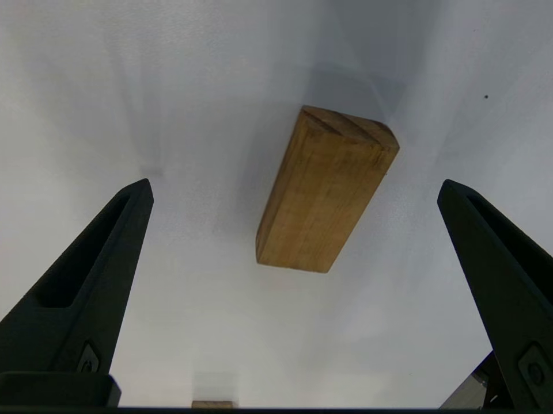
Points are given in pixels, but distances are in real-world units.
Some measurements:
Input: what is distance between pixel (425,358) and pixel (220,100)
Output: Best guess: 32.9 centimetres.
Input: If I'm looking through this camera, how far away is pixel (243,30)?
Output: 16.9 centimetres.
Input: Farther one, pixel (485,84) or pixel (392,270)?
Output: Looks like pixel (392,270).
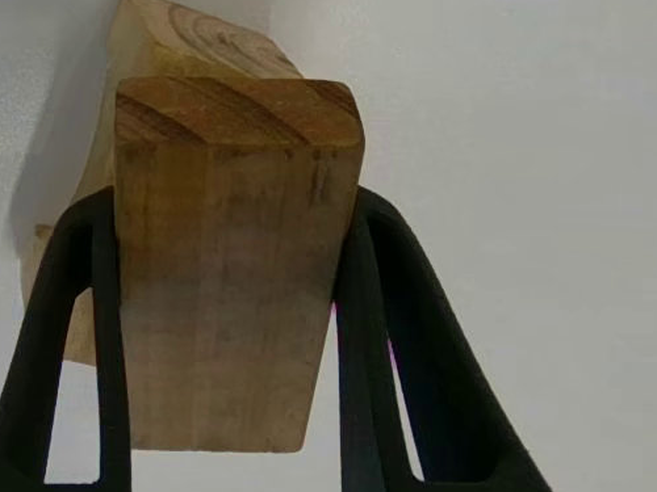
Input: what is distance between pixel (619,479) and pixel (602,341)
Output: Best guess: 7.7 centimetres.
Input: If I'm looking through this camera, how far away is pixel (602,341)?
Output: 35.6 centimetres.
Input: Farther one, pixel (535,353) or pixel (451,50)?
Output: Looks like pixel (535,353).
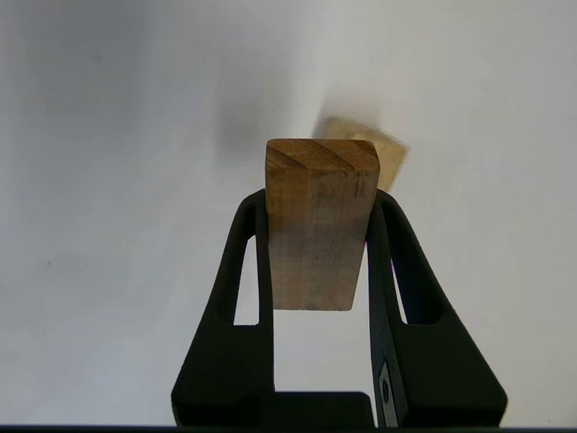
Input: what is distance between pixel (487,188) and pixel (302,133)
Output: Best guess: 17.3 centimetres.
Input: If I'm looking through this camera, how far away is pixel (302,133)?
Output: 26.2 centimetres.
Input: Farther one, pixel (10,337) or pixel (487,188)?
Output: Looks like pixel (487,188).
